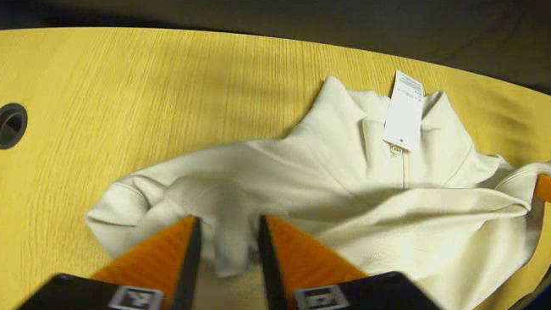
Which is farther from the spot the photo was taken from, the surface at (x=67, y=1) or the surface at (x=17, y=196)?

The more distant is the surface at (x=67, y=1).

Depth-wise, which is further back, the surface at (x=46, y=142) or the surface at (x=371, y=49)?

I'd go with the surface at (x=371, y=49).

What is the depth value of the surface at (x=109, y=141)? Round it.

Estimated at 19 cm.

which one closer to camera, the surface at (x=52, y=106) or the surface at (x=19, y=194)?

Pretty sure it's the surface at (x=19, y=194).

How far apart, point to point, are the surface at (x=52, y=106) and the surface at (x=371, y=49)? Round it.

About 34 cm.

